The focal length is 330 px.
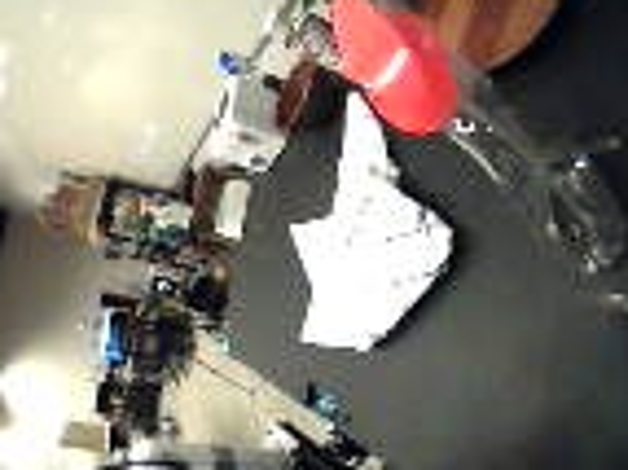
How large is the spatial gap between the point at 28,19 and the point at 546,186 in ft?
4.886

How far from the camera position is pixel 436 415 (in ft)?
1.121

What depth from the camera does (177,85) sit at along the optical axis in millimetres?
1234

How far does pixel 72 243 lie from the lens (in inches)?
188.46

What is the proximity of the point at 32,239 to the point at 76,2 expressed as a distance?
18.152 ft

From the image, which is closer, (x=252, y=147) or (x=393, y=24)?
(x=393, y=24)

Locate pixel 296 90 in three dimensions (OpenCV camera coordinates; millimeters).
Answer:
(-34, -360, 801)

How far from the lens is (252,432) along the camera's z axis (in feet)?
6.903

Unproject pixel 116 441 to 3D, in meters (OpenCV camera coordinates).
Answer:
(-2.515, 2.774, 3.444)

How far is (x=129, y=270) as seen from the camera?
5192 mm

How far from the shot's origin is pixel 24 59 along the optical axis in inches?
38.78

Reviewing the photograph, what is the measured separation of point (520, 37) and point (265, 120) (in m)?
0.697

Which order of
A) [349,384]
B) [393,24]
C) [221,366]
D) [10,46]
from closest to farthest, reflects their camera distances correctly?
[393,24] < [349,384] < [10,46] < [221,366]

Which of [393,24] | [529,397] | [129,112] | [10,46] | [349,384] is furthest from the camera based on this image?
[129,112]

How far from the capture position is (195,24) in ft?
3.032

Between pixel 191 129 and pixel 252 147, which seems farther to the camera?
pixel 191 129

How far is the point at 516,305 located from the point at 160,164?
213.9 cm

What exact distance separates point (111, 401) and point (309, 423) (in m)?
4.478

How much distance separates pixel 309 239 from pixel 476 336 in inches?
14.81

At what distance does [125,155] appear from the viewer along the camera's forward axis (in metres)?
1.905

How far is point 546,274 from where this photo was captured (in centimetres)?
29.2

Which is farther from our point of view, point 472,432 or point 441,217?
point 441,217

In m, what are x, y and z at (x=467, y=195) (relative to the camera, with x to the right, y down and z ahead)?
(0.187, -0.048, 0.397)
